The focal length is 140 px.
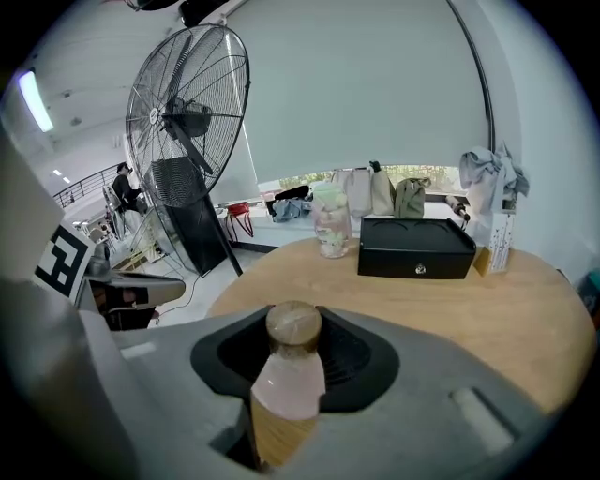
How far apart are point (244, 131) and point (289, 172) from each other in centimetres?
53.9

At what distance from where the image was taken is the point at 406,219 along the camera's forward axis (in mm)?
306

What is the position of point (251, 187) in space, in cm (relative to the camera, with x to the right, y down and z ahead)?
(-41.7, -46.2, 123.0)

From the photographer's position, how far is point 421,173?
691 millimetres

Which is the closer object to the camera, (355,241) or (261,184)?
(355,241)

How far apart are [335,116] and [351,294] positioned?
960 millimetres

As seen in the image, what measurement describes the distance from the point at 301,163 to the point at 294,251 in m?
0.766

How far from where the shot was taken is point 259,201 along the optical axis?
1393 mm

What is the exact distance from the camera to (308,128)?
0.791 m

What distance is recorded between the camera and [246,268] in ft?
3.874

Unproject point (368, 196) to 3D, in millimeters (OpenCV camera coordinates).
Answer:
(355, -208, 645)

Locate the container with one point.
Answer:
[289,375]

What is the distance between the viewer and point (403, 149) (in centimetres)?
62.5

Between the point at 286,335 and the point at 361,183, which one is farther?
the point at 361,183

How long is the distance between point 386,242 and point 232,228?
1369 mm

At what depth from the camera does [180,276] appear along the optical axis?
1222mm

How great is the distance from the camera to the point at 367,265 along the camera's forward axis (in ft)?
0.872
